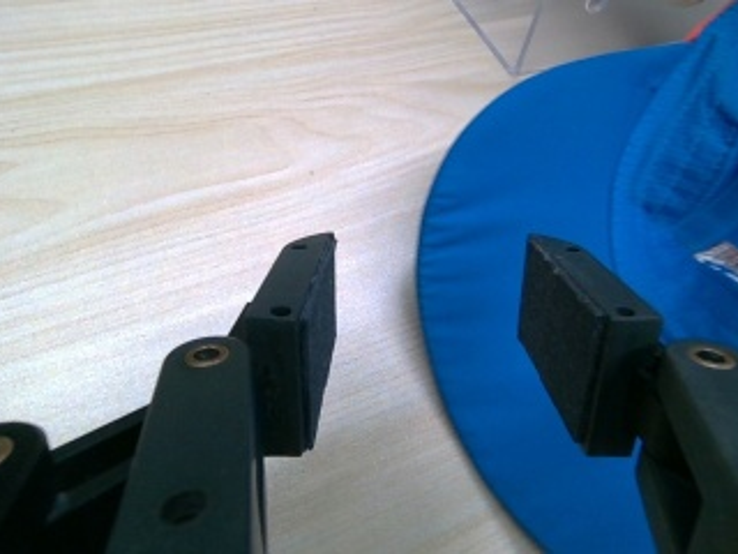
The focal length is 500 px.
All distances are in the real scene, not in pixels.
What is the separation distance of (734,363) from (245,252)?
13.0 centimetres

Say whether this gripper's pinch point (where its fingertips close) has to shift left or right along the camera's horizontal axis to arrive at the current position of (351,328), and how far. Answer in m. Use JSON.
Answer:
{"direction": "left", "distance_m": 0.021}

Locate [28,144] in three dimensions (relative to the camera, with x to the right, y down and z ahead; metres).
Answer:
(-0.113, -0.044, 0.172)

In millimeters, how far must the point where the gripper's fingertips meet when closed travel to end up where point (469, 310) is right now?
43

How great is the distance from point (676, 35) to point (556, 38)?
0.068m

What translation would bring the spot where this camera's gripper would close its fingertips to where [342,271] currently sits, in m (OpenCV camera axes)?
(-0.024, -0.004, 0.048)

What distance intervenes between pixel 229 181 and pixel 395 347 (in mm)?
80

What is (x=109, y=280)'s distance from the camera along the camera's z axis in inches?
5.91

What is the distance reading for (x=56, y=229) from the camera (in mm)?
157

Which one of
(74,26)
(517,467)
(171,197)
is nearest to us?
(517,467)

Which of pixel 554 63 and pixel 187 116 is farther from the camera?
pixel 554 63

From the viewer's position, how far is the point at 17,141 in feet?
0.565

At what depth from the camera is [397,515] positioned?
0.407ft

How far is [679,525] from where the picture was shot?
0.203 feet

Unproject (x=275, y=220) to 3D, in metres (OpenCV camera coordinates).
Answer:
(-0.030, -0.019, 0.166)

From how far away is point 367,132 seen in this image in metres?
0.190

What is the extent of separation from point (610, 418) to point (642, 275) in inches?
3.97

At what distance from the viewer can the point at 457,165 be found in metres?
0.174

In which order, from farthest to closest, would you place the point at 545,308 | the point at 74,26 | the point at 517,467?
the point at 74,26
the point at 517,467
the point at 545,308

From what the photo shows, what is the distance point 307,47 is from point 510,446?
0.574 ft

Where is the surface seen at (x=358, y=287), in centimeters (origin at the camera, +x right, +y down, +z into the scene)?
(-0.3, 0.3, 15.7)

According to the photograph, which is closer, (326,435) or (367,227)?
(326,435)

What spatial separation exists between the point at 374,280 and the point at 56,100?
0.132 meters

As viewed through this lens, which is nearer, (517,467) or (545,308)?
(545,308)

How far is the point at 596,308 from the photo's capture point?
0.076 metres

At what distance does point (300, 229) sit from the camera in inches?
6.51

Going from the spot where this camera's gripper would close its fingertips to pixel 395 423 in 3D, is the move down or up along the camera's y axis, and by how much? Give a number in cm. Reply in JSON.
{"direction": "down", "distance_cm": 3.8}
